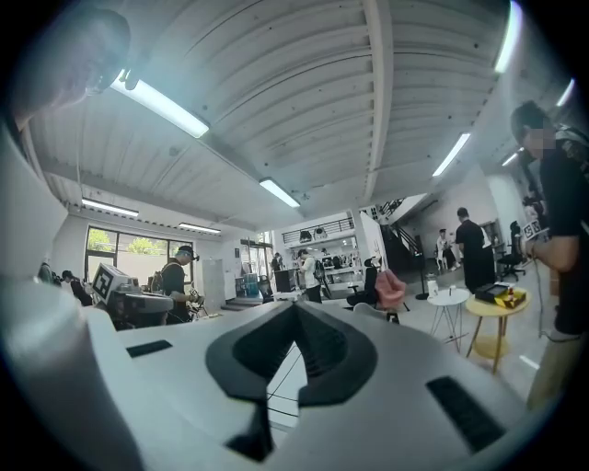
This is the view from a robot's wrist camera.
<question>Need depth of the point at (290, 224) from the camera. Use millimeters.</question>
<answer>4434 mm.</answer>
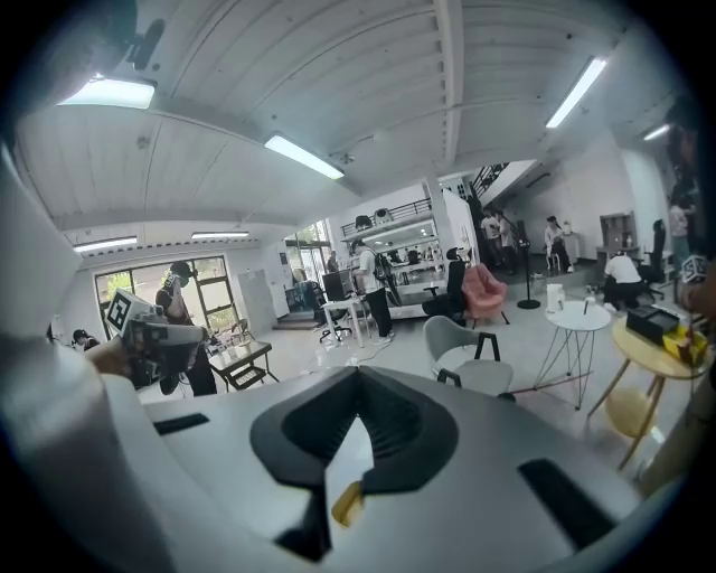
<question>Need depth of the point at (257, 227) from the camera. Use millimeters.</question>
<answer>3952 mm.</answer>
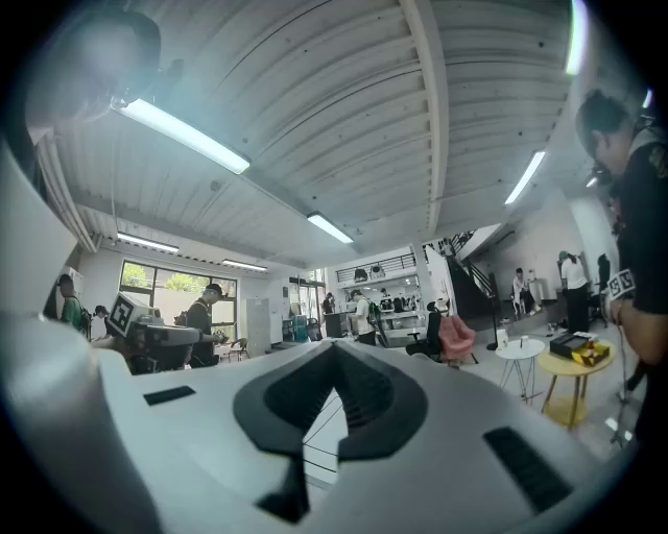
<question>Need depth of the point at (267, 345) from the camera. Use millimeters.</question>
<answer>4791 mm.</answer>
